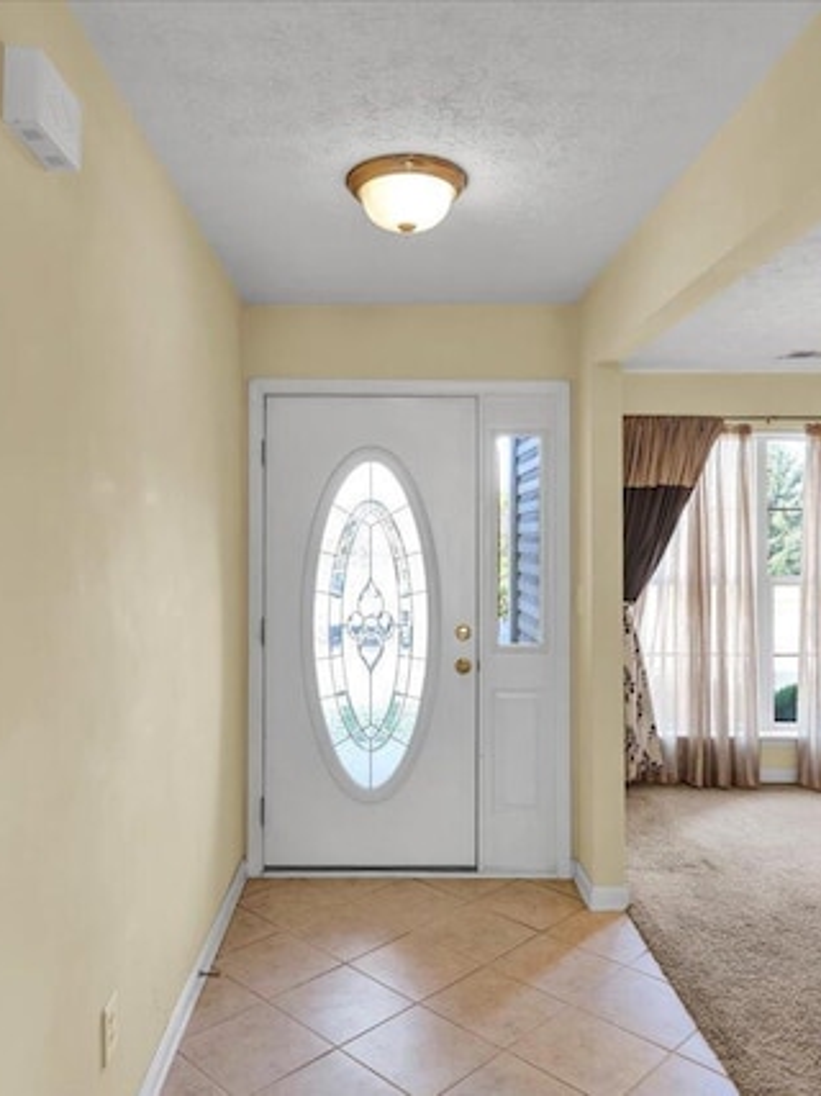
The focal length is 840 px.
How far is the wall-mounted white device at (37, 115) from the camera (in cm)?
135.4
